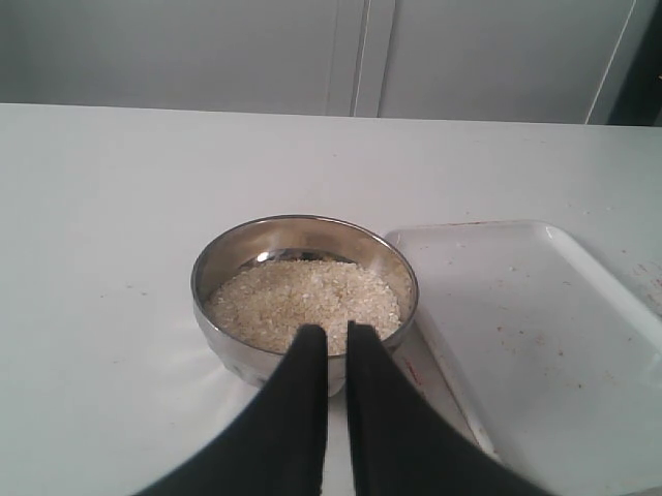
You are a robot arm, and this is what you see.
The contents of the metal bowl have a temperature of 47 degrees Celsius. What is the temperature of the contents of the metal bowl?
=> The temperature of the contents is 47 degrees Celsius.
does the spot at column 119, row 135 exceed 15 inches in distance from the camera
Yes or no?
=> yes
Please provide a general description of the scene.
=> A shiny metal bowl holding pale, grain-like material stands on a white surface, with a shallow white tray to its right. Dark gripper fingers extend into view from the bottom edge, and a grey panelled backdrop is visible behind the surface.
between the spot at column 422, row 265 and the spot at column 628, row 429 which is further from camera
=> spot at column 422, row 265
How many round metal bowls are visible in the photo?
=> There is one round metal bowl.
10 inches: is the tray at column 528, row 321 farther than that from the camera? Yes or no?
=> yes
Determine whether the spot at column 153, row 73 is positioned farther from the camera than the bowl at column 222, row 261. Yes or no?
=> yes
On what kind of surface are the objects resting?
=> A plain white, flat surface.
